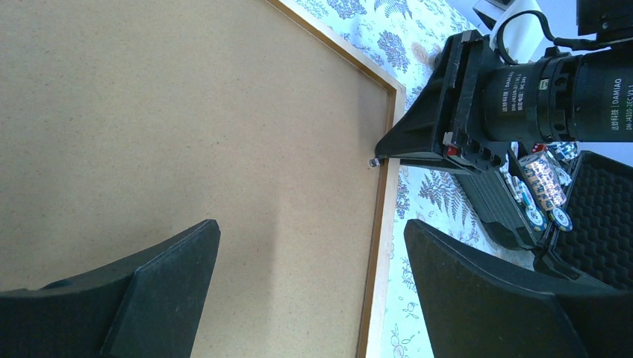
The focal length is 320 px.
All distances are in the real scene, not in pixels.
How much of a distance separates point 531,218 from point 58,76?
46.5cm

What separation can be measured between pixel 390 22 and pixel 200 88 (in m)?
0.305

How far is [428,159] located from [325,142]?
0.094 meters

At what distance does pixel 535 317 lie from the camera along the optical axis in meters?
0.062

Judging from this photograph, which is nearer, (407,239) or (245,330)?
(407,239)

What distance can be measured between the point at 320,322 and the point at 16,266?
184 millimetres

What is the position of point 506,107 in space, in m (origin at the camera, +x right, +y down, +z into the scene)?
(0.133, -0.053, 0.224)

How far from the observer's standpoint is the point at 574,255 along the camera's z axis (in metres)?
0.391

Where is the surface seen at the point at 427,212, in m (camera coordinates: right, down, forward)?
(0.121, 0.033, 0.356)

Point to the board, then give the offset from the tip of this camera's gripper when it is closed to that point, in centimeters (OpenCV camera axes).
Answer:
(186, 112), offset (-9.2, -6.9, 8.1)

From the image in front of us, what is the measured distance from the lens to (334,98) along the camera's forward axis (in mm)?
323

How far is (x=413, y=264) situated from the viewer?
0.452 feet

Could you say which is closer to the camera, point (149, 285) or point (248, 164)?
point (149, 285)

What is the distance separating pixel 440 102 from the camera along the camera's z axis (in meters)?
0.252

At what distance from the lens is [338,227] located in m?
0.278

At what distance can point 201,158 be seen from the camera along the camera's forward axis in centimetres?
22.7

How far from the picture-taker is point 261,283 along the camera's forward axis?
225 millimetres

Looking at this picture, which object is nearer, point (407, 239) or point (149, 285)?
point (149, 285)
